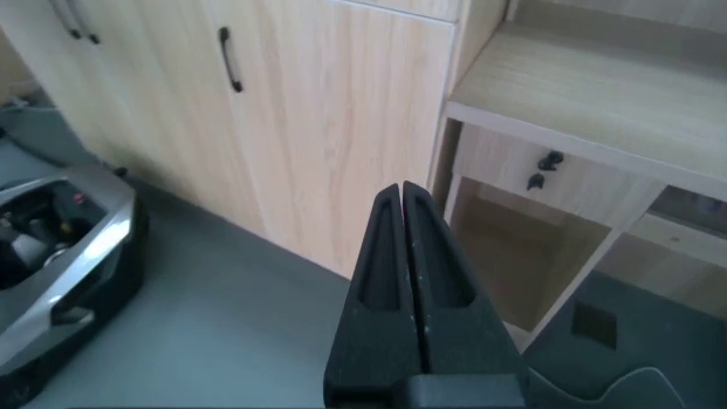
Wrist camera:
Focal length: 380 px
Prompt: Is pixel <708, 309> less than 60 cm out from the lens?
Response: no

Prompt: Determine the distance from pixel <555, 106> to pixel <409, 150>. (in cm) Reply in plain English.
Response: That's roughly 23.9 cm.

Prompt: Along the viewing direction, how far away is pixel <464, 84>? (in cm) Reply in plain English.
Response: About 61.6 cm from the camera.

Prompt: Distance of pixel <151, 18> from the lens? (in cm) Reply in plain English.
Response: Around 73.4 cm.

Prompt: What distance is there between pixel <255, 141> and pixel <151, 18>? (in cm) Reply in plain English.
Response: My estimate is 29.7 cm.

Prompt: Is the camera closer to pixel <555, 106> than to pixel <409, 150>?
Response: yes

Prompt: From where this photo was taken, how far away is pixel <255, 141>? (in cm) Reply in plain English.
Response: It's about 84.0 cm away.

